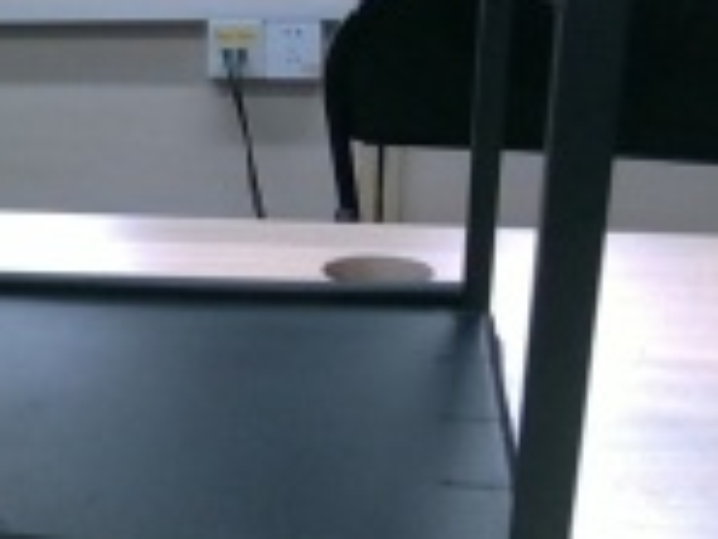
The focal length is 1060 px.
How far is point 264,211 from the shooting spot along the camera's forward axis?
1685 mm

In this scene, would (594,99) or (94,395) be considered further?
(94,395)

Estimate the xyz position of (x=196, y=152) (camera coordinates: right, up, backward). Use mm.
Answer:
(-260, 185, -1663)

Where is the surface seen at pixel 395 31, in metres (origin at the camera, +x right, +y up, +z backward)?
(0.029, 0.215, -0.985)

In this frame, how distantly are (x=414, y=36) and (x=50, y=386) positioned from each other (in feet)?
2.399

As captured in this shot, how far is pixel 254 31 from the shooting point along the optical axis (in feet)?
5.251

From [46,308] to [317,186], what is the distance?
1.288m

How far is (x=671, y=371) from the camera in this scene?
393 mm

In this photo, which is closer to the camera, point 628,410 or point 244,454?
point 244,454

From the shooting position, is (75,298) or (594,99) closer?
(594,99)

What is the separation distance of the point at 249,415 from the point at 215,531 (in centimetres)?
6.8

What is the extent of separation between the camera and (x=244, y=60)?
1614mm

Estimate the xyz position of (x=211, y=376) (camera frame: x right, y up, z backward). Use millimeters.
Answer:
(-46, -33, -323)

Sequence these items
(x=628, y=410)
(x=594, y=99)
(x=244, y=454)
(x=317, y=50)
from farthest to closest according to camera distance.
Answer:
(x=317, y=50)
(x=628, y=410)
(x=244, y=454)
(x=594, y=99)

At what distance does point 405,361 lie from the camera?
0.340 m

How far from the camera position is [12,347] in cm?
33.9

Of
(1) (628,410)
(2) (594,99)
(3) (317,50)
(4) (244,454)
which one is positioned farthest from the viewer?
(3) (317,50)

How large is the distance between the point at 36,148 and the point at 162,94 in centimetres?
23.6

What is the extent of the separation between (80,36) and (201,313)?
4.447 ft

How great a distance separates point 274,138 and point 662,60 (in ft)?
2.555

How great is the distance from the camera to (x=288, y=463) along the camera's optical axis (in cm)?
26.8

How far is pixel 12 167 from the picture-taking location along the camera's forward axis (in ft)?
5.560

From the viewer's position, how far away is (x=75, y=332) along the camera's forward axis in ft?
1.167
